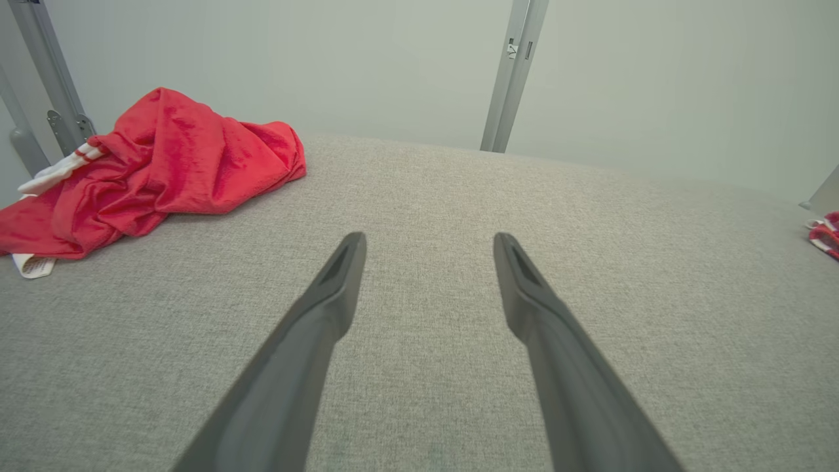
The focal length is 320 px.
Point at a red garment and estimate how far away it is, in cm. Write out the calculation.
Position in the image: (193, 161)
Edges: (123, 113), (158, 223)
Span in the image = sqrt((158 - 123)^2 + (223 - 113)^2) = 115 px
Actual span ≈ 8.7 cm
Distance from the camera = focal length * actual span / span in the image = 320 * 8.7 / 115 = 24.2 cm
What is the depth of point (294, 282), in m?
0.21
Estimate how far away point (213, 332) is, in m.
0.18
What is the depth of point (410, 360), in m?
0.18
